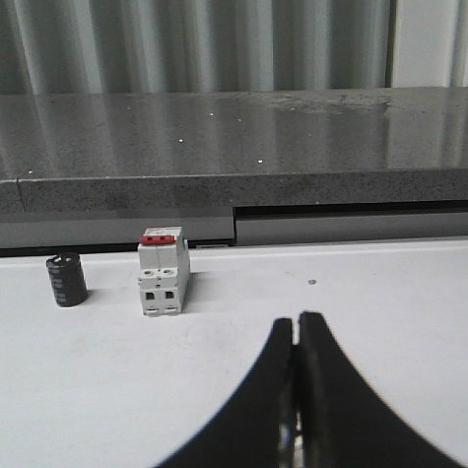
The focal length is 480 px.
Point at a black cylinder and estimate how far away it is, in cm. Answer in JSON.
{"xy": [64, 268], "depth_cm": 46.7}
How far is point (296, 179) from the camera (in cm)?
55.4
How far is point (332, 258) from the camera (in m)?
0.57
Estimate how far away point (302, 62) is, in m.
1.04
